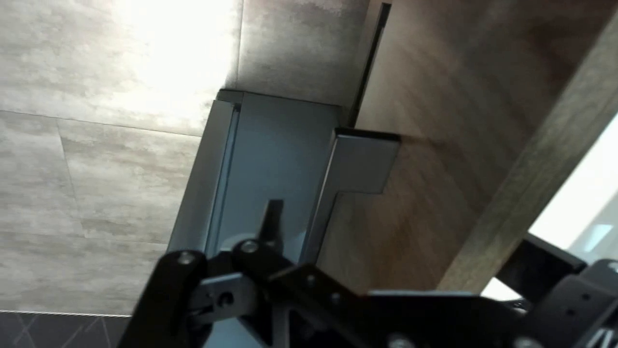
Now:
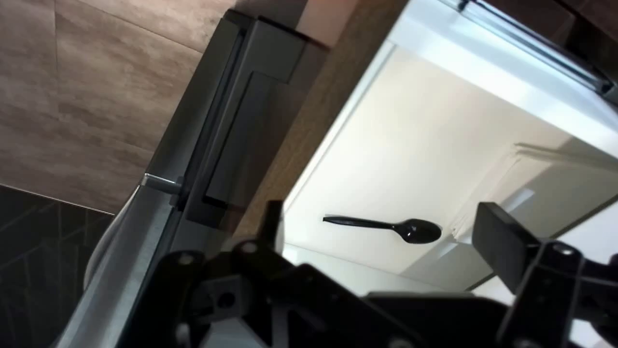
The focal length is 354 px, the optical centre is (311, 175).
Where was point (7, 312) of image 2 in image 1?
out of view
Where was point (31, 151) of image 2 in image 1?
[65, 273]
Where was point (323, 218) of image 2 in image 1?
hidden
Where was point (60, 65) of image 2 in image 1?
[75, 184]
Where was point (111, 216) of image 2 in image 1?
hidden
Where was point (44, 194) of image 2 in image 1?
[86, 312]
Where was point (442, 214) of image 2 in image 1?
hidden
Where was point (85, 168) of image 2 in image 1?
[119, 277]
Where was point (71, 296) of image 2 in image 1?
out of view
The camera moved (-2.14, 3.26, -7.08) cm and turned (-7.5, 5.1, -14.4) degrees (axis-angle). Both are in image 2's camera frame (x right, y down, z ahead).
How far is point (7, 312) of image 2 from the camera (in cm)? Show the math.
Same point in image 1: out of view, so can't triangulate
Depth ≈ 199.7 cm
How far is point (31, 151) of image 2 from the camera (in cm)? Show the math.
Same point in image 1: (65, 273)
Lens distortion: small
With the camera's turn undone = (65, 273) rotated by (7.5, -5.1, 14.4) degrees = (8, 159)
Shift in x = 8 − 31 = -23 px
Pixels from centre = 8 − 311 = -303 px
Depth = (focal length × move right − pixels from centre × move ahead) / shift = (354 × (-2.14) − (-303) × (-7.08)) / (-23) = (-757.56 − 2145.24) / (-23) = -2902.8 / (-23) = 126.2 cm
